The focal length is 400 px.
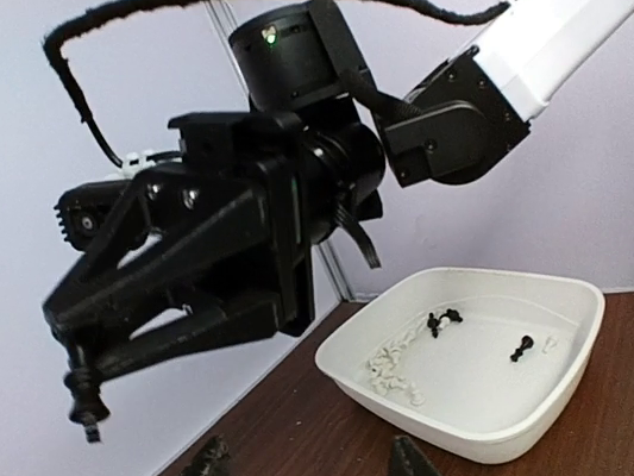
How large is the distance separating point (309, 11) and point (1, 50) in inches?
23.49

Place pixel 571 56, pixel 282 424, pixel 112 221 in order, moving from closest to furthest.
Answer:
1. pixel 112 221
2. pixel 571 56
3. pixel 282 424

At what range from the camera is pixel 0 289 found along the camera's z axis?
444 millimetres

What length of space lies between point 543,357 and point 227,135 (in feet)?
1.588

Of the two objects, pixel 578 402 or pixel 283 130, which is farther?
pixel 578 402

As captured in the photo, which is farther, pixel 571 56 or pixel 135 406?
pixel 135 406

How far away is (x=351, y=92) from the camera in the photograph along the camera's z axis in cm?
20.2

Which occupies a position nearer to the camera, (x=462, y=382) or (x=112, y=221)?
(x=112, y=221)

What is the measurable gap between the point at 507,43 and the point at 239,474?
22.09 inches

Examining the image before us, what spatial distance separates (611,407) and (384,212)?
0.541m

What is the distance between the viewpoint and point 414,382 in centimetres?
52.3

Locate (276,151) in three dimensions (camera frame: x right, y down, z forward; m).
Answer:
(-0.015, -0.032, 0.145)

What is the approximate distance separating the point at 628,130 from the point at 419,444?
1.670 feet

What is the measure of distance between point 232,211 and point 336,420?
477 millimetres

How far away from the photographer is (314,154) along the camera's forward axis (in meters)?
0.185

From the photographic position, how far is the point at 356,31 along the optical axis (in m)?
0.628

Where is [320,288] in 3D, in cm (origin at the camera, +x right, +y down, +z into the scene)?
(0.8, 11.3, 88.9)

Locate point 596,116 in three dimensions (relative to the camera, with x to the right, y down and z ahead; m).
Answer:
(0.399, -0.176, 0.460)

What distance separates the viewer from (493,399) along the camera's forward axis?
427mm

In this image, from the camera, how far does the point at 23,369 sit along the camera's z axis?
17.63 inches

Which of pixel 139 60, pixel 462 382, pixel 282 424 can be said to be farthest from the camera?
pixel 139 60

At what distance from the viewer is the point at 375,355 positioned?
609 mm

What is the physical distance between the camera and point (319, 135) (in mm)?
202
